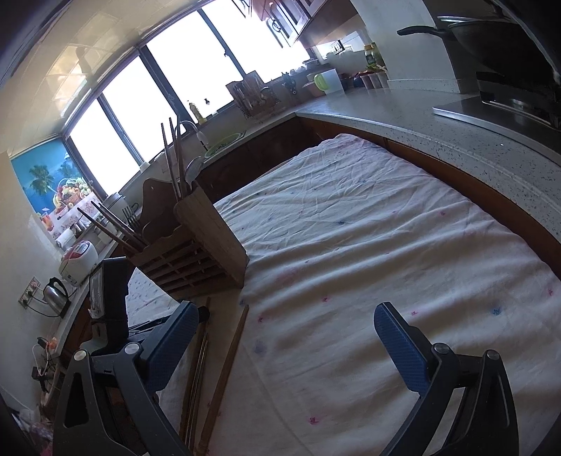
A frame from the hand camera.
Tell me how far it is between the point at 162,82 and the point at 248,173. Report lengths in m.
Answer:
1.38 m
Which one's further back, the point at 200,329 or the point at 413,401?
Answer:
The point at 200,329
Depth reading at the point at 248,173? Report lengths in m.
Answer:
1.30 m
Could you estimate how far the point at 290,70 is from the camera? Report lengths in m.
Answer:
1.38 m
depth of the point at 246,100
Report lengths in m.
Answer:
1.32 m
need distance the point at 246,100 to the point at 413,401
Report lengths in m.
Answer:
1.70 m
